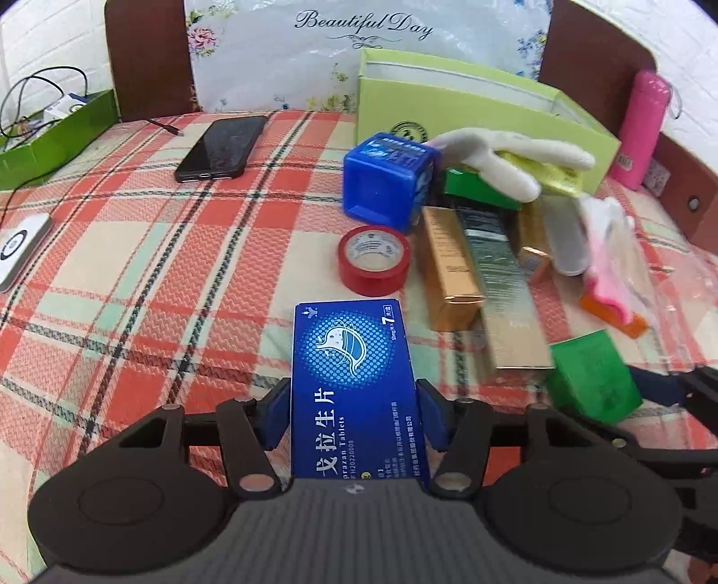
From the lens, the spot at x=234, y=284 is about 0.205 m away.
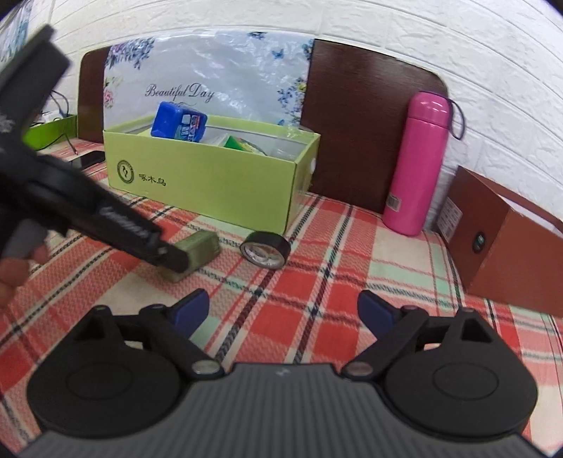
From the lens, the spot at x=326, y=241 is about 0.290 m away.
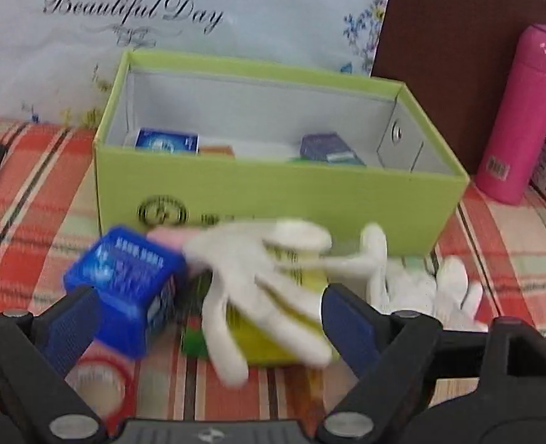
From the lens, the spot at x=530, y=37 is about 0.399 m away.
